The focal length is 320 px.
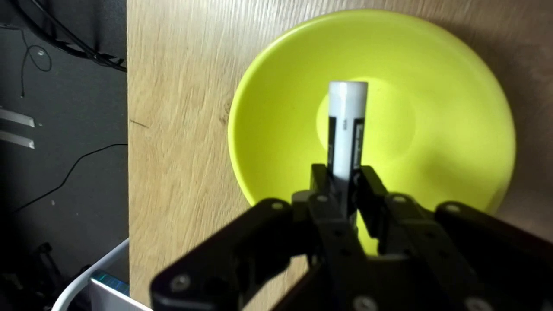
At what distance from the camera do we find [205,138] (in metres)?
0.331

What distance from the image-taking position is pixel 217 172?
0.344m

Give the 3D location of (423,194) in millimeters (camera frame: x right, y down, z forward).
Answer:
(109, 29, 239)

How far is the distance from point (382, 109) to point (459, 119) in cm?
6.1

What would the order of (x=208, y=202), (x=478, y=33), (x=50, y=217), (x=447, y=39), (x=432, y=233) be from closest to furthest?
(x=432, y=233) → (x=447, y=39) → (x=478, y=33) → (x=208, y=202) → (x=50, y=217)

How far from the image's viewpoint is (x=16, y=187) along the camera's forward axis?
7.529 ft

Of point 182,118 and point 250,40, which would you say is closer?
point 250,40

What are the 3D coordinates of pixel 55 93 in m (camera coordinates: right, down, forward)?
(-1.270, -0.358, 1.810)

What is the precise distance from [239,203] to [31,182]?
8.268 ft

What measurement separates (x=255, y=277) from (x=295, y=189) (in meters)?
0.157

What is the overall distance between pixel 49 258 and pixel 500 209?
309.3 cm

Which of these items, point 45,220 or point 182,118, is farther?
point 45,220

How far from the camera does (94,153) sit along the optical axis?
74.02 inches

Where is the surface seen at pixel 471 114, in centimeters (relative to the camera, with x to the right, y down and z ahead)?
(11.4, -2.5, 18.8)

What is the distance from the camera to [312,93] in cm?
25.8

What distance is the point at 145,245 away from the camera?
0.434 metres

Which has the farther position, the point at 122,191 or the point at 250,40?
the point at 122,191

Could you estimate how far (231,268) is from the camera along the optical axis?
0.091m

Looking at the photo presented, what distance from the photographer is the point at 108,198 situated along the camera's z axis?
6.518 feet

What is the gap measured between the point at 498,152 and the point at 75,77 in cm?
200.2

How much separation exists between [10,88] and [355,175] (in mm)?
2470

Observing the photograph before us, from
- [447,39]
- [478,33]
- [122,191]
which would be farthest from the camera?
[122,191]

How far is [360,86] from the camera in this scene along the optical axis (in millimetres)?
144
